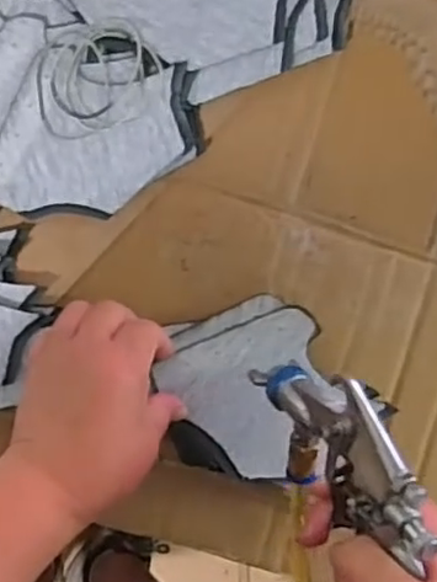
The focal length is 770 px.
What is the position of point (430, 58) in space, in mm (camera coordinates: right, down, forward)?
(145, -161, 550)

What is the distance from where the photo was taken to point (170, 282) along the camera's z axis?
50.9 cm

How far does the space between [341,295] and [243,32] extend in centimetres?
18.5

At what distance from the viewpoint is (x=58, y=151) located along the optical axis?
18.92 inches

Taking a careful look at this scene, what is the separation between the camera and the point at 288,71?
52.9 centimetres

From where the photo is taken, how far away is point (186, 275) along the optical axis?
1.679 feet

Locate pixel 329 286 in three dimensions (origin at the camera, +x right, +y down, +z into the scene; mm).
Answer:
(73, -3, 525)

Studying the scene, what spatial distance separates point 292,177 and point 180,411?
6.97 inches

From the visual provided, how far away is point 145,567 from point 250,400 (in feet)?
2.342

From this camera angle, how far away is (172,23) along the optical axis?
1.608ft

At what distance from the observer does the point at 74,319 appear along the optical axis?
1.445ft

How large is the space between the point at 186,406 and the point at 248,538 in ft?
0.350

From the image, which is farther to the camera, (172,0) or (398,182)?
(398,182)

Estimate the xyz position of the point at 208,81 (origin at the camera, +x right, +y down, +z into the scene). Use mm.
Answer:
(-7, -137, 502)

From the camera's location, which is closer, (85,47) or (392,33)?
(85,47)

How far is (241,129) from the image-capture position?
0.522 m

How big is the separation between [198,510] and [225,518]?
0.75 inches

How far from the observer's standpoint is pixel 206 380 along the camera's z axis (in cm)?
48.3

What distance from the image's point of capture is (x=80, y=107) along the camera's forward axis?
479 millimetres

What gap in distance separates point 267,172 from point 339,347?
12.7cm
